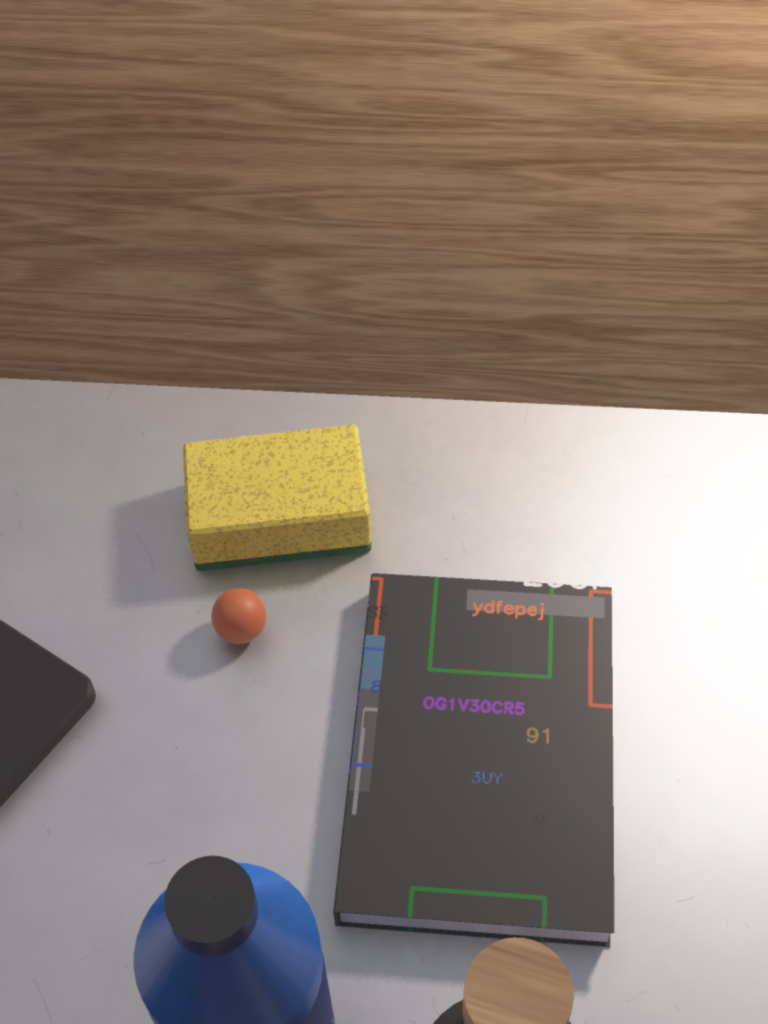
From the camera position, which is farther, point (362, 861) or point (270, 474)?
point (270, 474)

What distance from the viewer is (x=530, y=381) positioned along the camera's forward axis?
1.167 metres

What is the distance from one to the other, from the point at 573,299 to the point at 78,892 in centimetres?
62.0

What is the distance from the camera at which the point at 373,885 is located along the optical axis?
630 mm

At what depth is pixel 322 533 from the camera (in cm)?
73.8

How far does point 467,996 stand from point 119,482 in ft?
1.508

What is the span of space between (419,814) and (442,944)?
57mm

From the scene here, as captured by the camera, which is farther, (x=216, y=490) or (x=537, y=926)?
(x=216, y=490)

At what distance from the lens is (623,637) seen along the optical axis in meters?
0.723

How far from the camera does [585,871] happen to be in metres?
0.632

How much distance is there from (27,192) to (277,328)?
0.218m

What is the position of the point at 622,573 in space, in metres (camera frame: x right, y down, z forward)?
(0.125, 0.032, 0.746)

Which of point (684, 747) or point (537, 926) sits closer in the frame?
point (537, 926)

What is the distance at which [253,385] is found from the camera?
120.1 cm

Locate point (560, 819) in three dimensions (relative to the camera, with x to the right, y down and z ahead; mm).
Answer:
(80, 139, 646)

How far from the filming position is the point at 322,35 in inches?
36.11

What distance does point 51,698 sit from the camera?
0.697 meters
